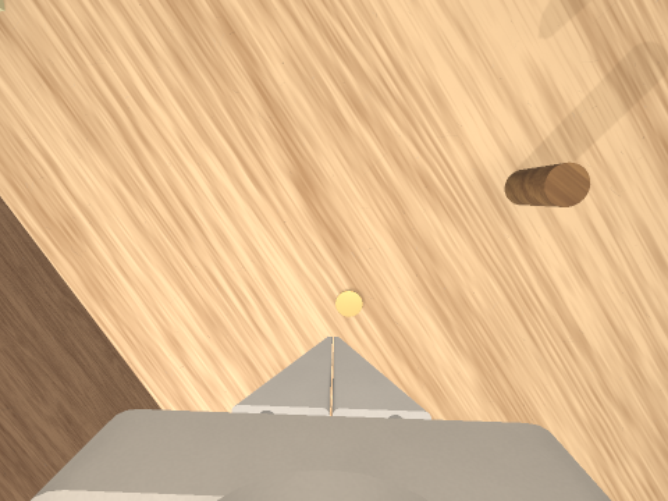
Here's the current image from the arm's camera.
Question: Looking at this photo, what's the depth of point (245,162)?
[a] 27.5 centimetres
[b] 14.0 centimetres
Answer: [a]

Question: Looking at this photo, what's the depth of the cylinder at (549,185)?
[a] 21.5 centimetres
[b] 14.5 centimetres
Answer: [a]

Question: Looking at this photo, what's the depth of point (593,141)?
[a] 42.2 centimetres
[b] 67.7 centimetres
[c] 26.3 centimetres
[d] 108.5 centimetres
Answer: [c]

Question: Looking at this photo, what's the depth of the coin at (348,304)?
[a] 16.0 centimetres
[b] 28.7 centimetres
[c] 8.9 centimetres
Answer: [b]

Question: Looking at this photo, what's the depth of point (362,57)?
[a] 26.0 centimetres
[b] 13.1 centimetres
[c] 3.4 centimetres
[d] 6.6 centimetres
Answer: [a]

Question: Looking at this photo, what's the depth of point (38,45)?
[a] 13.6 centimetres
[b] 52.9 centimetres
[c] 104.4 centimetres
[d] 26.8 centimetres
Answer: [d]

